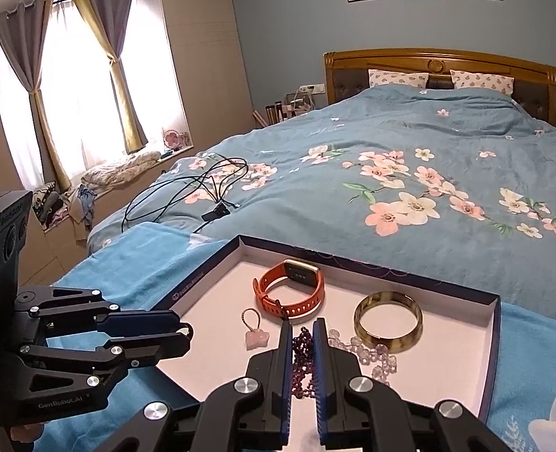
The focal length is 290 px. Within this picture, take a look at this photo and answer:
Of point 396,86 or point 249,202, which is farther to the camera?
point 396,86

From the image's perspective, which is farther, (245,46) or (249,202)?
(245,46)

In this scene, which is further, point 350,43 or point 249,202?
point 350,43

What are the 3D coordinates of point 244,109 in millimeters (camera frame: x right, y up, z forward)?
(-351, 1200, 2811)

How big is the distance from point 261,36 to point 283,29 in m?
0.270

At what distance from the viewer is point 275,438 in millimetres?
58

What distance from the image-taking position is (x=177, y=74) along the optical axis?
2150mm

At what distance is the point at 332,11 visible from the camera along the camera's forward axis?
1873 mm

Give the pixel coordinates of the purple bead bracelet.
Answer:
[301,374]

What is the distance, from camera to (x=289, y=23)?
214.1 cm

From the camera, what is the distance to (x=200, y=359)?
23.9 cm

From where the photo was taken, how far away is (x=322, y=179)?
0.619 m

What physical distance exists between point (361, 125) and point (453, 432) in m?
1.112

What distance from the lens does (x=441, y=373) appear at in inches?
6.95

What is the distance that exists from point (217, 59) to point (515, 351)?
114.44 inches

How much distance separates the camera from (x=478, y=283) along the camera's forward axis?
33.6 cm

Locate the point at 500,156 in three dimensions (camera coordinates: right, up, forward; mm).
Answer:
(754, 267, 769)

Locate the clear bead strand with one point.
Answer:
[370, 355]

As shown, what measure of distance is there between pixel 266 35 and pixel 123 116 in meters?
1.478
